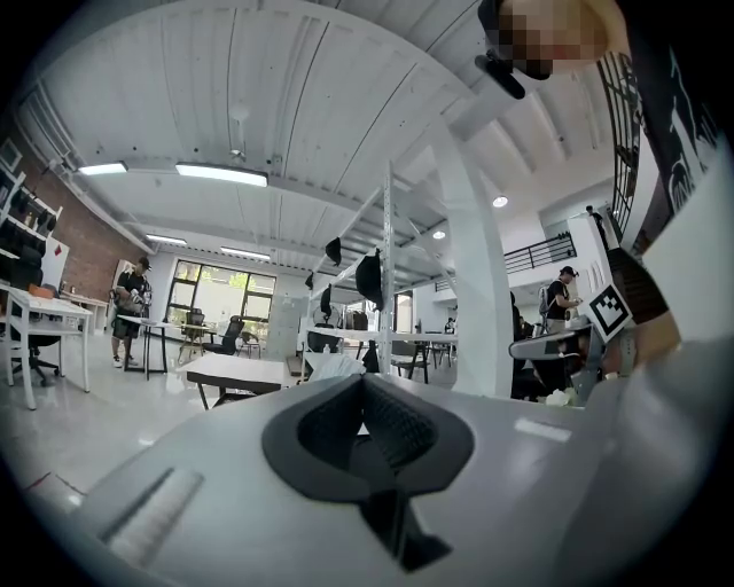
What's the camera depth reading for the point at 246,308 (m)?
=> approximately 4.04 m
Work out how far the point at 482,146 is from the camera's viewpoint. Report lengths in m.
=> approximately 2.73 m
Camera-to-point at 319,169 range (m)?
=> approximately 1.90 m
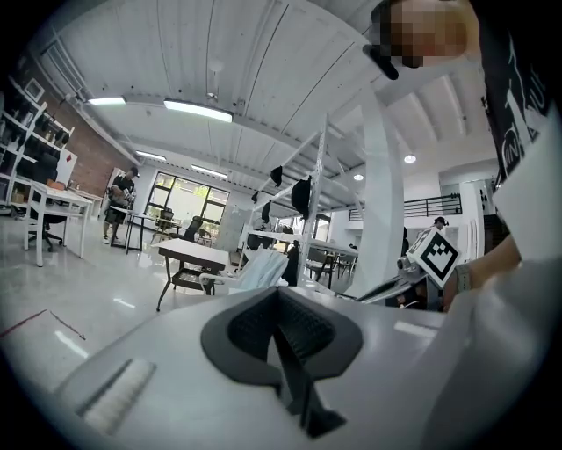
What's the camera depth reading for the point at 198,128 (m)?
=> approximately 2.35 m
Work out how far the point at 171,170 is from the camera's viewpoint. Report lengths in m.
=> approximately 3.90 m
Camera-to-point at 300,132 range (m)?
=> approximately 2.12 m
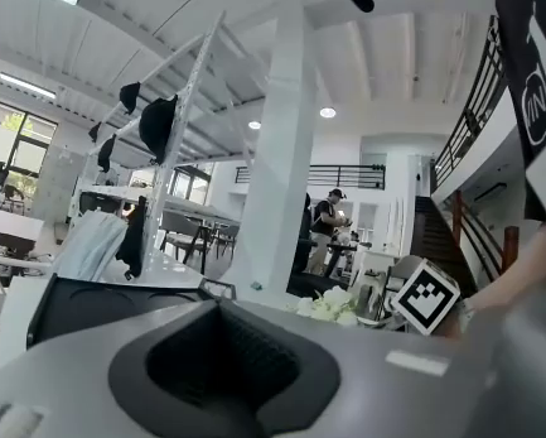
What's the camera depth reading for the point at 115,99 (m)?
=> approximately 2.34 m
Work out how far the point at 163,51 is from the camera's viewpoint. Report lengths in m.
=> approximately 1.47 m
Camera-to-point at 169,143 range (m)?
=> approximately 0.56 m
